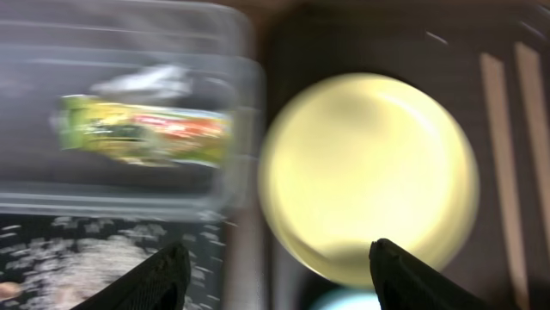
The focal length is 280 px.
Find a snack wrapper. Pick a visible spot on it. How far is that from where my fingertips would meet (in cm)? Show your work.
Where the fingertips would meet: at (274, 254), depth ≈ 9.5 cm
Snack wrapper: at (143, 134), depth ≈ 23.6 cm
Forward = object depth − fingertip depth = 23.6 − 9.5 = 14.1 cm
Right of the fingertips ≈ -11.2 cm
Down from the fingertips ≈ -5.2 cm
Straight-line distance = √(forward² + right² + down²) = √(14.1² + (-11.2)² + (-5.2)²) = 18.7 cm
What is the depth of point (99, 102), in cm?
23.1
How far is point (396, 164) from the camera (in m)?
0.262
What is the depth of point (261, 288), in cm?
25.7
